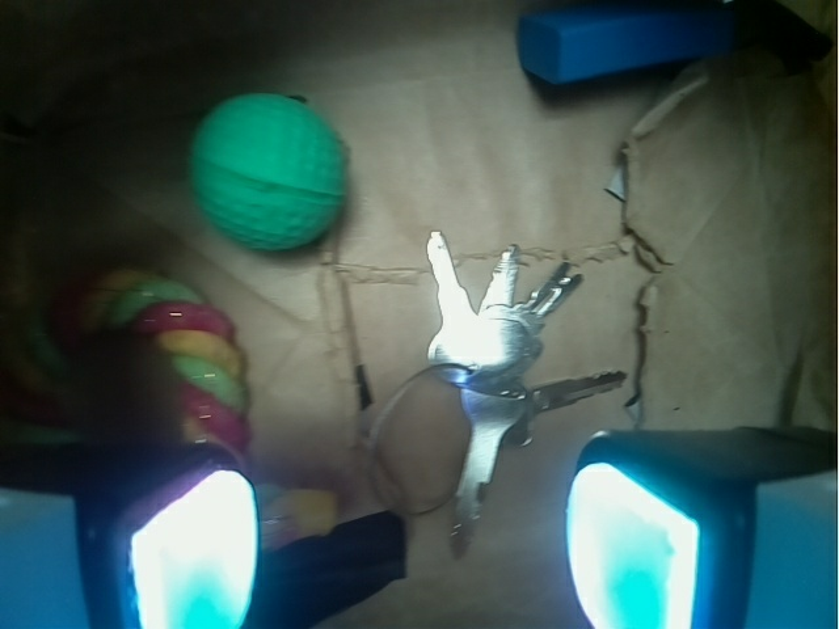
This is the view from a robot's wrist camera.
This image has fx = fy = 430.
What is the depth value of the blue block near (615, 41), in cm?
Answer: 11.6 cm
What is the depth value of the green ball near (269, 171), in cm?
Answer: 9.8 cm
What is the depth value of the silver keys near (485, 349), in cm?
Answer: 14.2 cm
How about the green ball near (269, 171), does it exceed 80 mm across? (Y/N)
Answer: N
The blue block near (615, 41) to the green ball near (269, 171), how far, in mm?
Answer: 104 mm
